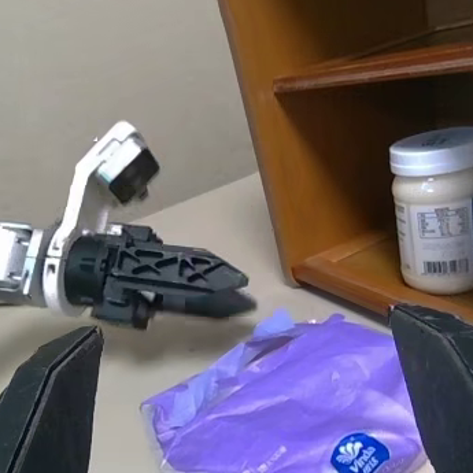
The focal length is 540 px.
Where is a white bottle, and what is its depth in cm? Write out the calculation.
Location: (442, 184)
Edges: (436, 131), (453, 292)
Size in pixels = √((453 − 436)² + (292 − 131)²) = 162 px
Actual size ≈ 10.4 cm
Distance from the camera = focal length × actual size ÷ size in pixels = 540 × 10.4 ÷ 162 = 34.7 cm
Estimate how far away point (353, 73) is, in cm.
32.7
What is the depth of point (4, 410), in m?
0.077
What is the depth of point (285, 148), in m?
0.422
